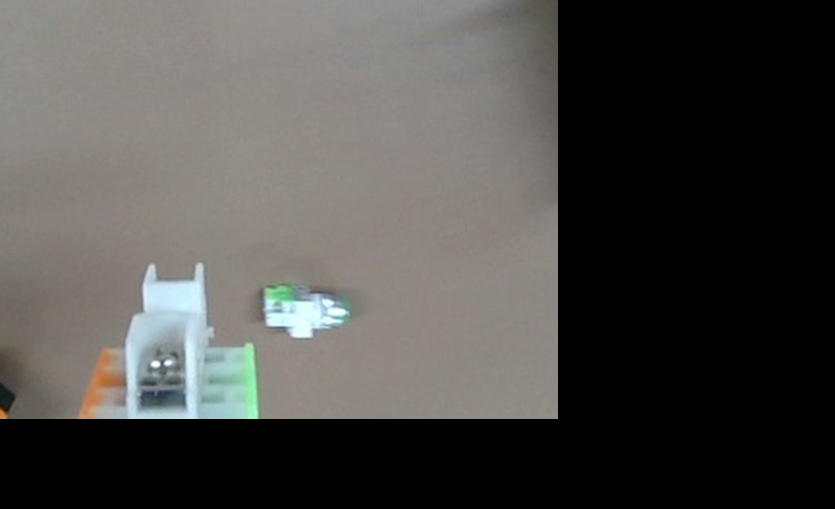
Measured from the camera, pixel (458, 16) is 568 millimetres away.
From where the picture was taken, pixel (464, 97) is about 585 millimetres away.
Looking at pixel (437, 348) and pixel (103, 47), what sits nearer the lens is pixel (103, 47).
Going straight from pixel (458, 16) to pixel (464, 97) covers 62 millimetres.
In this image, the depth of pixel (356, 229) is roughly 607 millimetres.
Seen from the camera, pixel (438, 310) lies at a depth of 632 millimetres.
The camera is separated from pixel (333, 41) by 565 millimetres.
